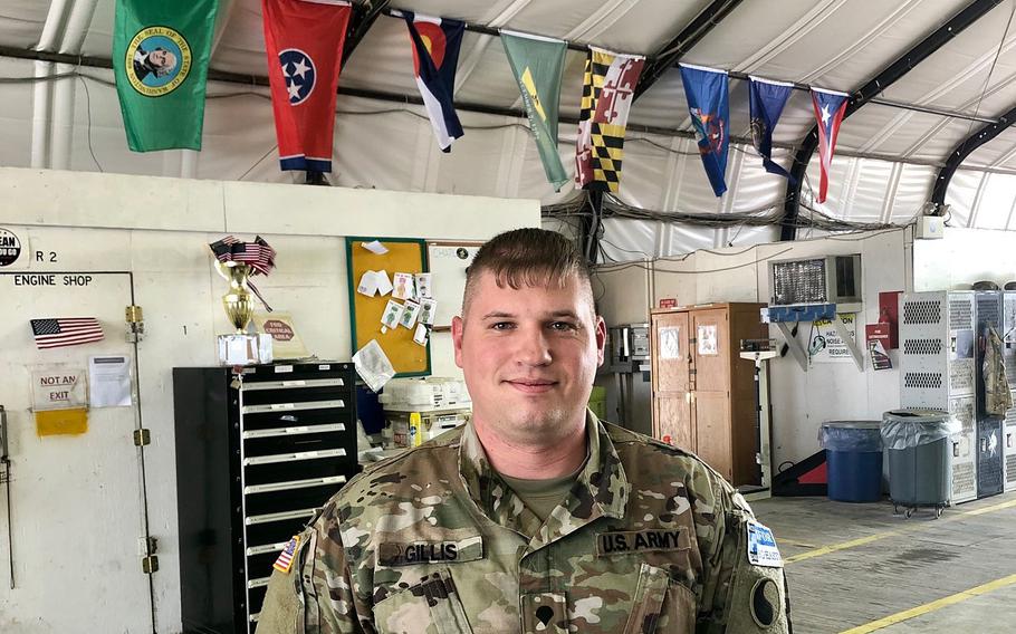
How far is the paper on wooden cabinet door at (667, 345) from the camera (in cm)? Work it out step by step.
Edges: (668, 326), (669, 360)
Real span ≈ 34.8 cm
Span in pixels = sqrt((669 - 668)^2 + (360 - 326)^2) = 34 px
Focal length ≈ 890 px
Depth = focal length * real span / span in pixels = 890 * 34.8 / 34 = 910.9 cm
